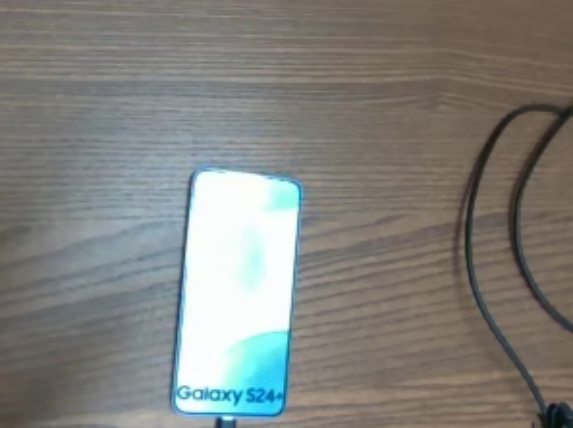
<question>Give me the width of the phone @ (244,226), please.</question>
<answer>73 millimeters</answer>
